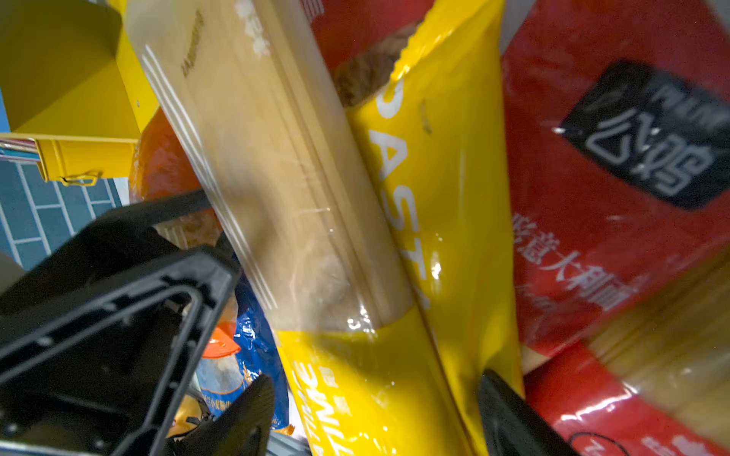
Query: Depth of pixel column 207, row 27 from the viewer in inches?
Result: 3.2 inches
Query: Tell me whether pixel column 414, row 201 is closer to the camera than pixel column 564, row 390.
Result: yes
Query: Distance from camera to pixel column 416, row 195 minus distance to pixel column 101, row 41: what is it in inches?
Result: -11.7 inches
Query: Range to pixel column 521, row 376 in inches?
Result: 3.8 inches
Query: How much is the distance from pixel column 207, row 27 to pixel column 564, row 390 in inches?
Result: 7.0 inches
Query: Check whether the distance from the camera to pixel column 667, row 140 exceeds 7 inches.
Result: no
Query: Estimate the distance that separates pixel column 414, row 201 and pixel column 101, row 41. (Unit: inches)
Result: 22.4 inches
